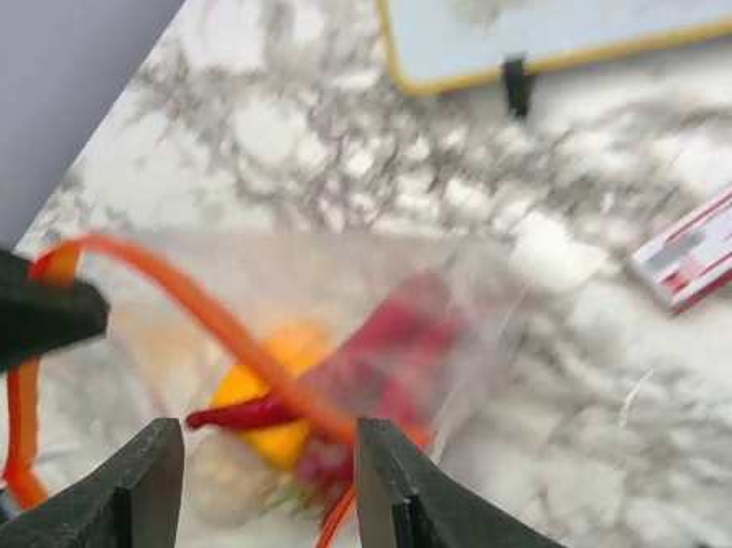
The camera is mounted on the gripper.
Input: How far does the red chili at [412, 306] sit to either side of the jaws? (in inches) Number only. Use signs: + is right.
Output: 2.7
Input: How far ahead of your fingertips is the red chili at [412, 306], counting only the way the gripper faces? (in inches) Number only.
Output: 7.2
